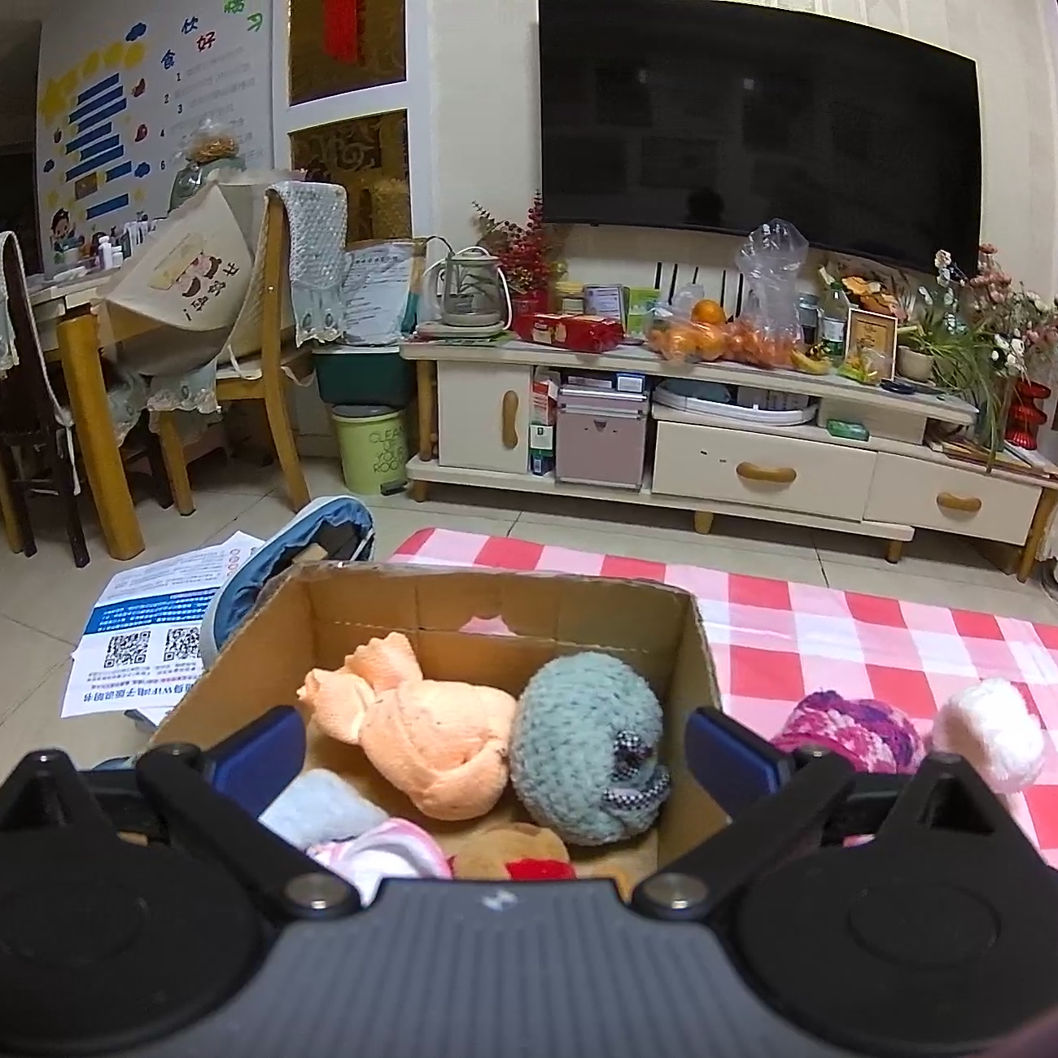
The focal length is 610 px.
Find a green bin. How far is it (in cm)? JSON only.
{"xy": [371, 448], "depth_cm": 155.6}
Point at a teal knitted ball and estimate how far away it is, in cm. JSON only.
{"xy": [582, 766], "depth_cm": 25.3}
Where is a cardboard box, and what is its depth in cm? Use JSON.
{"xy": [501, 587], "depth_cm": 30.2}
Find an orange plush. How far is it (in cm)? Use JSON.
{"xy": [420, 733], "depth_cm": 26.1}
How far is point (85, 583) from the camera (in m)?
1.28
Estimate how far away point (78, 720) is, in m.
0.90
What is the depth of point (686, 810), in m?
0.23
